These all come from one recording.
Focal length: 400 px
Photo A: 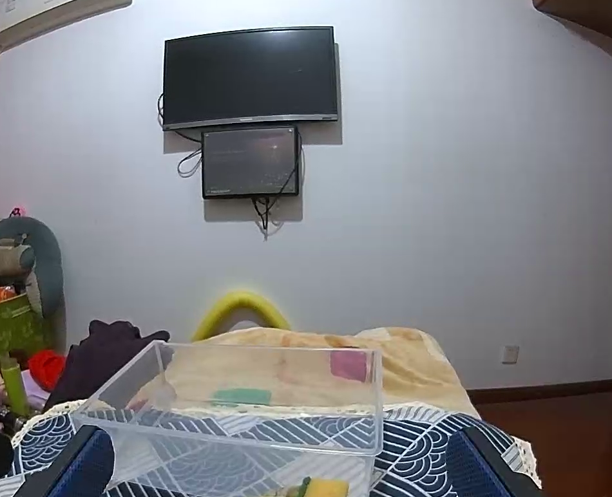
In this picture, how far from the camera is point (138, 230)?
1.66 meters
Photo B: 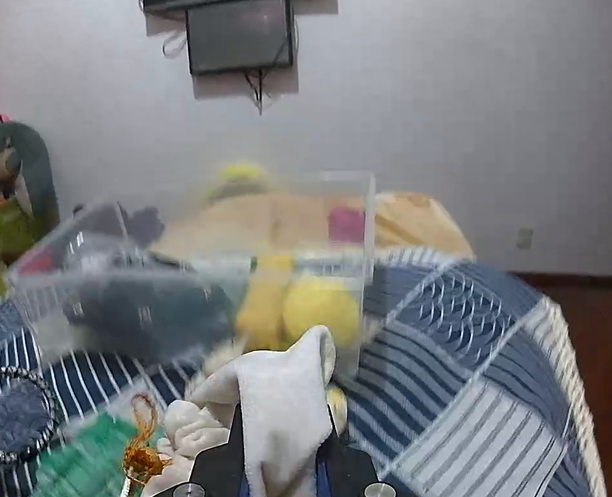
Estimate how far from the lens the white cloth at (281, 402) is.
0.10 meters
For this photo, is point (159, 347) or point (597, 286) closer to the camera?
Point (159, 347)
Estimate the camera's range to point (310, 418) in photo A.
0.39 meters
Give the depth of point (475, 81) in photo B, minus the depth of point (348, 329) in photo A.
-0.27 meters
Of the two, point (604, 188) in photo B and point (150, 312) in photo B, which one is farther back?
Point (604, 188) in photo B
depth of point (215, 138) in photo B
1.55 meters
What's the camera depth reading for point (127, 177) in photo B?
1.61 meters
